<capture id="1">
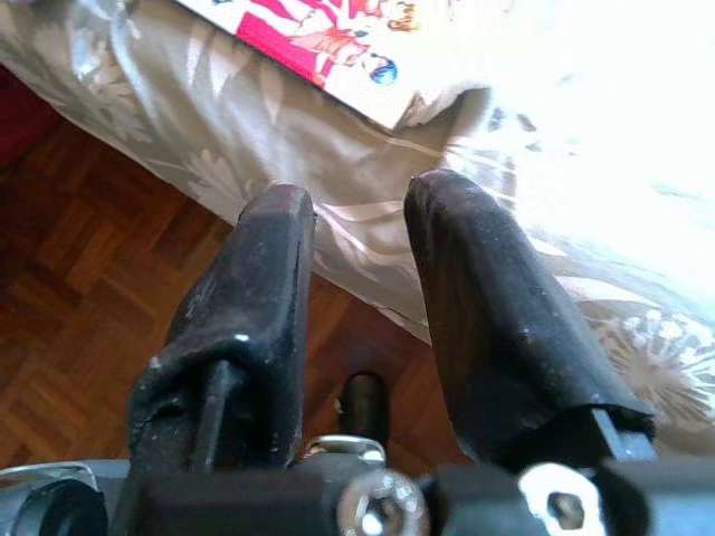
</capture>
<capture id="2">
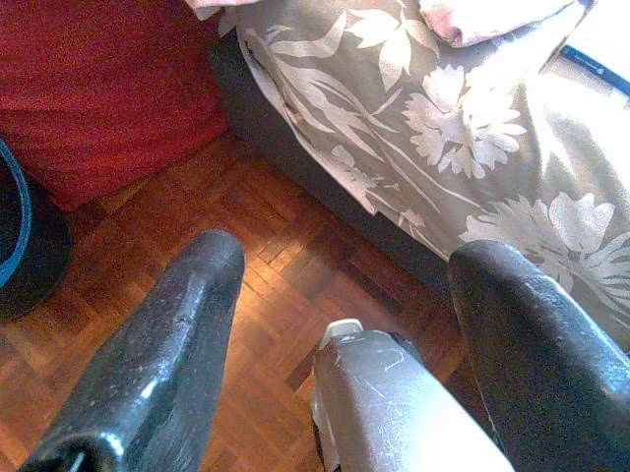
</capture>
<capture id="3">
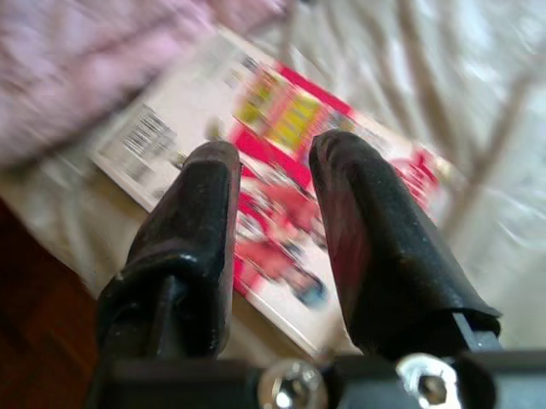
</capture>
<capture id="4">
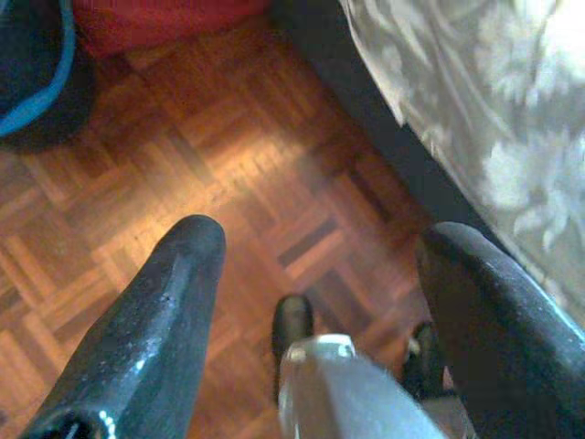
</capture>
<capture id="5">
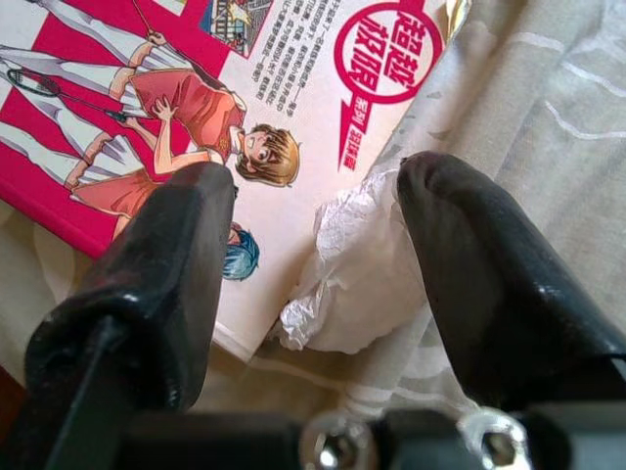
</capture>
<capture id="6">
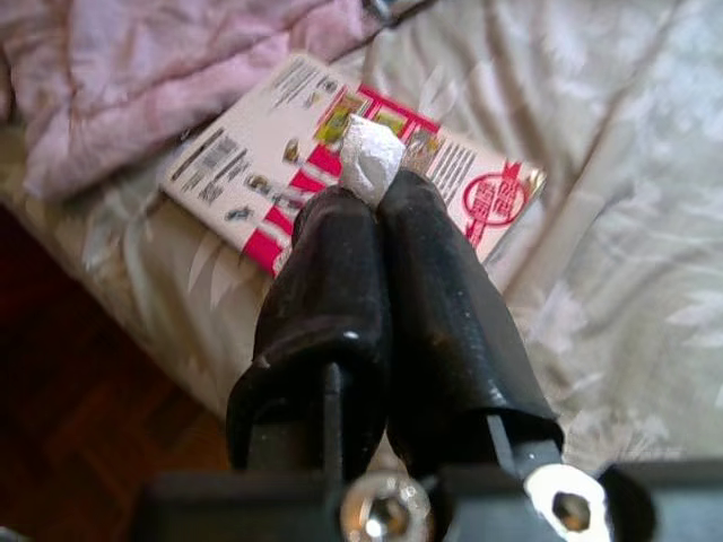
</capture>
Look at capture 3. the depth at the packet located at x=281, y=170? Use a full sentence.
From the lens, the packet located at x=281, y=170 is about 23.1 cm away.
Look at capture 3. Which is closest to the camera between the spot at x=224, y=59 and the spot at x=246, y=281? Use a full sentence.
From the camera's viewpoint, the closer of the spot at x=224, y=59 and the spot at x=246, y=281 is the spot at x=246, y=281.
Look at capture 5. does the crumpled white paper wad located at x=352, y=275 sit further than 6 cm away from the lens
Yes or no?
Yes.
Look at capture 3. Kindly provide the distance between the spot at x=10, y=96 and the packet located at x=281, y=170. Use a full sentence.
The 3D distance between the spot at x=10, y=96 and the packet located at x=281, y=170 comes to 21.8 cm.
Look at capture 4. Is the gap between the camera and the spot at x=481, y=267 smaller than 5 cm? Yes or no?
No.
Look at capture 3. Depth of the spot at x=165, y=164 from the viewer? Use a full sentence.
The camera depth at the spot at x=165, y=164 is 24.1 cm.
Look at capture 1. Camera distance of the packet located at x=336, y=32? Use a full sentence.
The picture puts the packet located at x=336, y=32 at a depth of 29.2 cm.
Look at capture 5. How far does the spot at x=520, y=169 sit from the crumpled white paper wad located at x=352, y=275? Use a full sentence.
The spot at x=520, y=169 lies at a distance from the crumpled white paper wad located at x=352, y=275 of about 7.8 cm.
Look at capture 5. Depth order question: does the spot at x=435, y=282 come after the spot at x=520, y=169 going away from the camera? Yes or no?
No.
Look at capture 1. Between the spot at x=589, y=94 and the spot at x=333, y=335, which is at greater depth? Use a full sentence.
When the spot at x=589, y=94 and the spot at x=333, y=335 are compared by camera distance, the farther is the spot at x=333, y=335.
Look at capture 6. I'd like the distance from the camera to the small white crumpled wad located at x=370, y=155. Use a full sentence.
The range from the camera to the small white crumpled wad located at x=370, y=155 is 7.6 cm.
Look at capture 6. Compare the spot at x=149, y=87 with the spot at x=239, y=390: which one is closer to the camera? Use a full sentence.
Out of the spot at x=149, y=87 and the spot at x=239, y=390, closest to the camera is the spot at x=239, y=390.
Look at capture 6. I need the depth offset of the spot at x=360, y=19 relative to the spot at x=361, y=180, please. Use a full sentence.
How much farther the spot at x=360, y=19 is than the spot at x=361, y=180 from the camera: 28.6 cm.
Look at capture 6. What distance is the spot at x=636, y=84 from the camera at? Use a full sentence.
Seen from the camera, the spot at x=636, y=84 lies at a depth of 31.7 cm.
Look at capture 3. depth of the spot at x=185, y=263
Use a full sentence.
From the lens, the spot at x=185, y=263 is about 7.1 cm away.
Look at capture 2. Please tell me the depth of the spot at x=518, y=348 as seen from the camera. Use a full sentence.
Relative to the camera, the spot at x=518, y=348 sits at a depth of 7.2 cm.
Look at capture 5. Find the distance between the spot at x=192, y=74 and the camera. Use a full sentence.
Looking through the camera, the spot at x=192, y=74 is about 12.9 cm away.
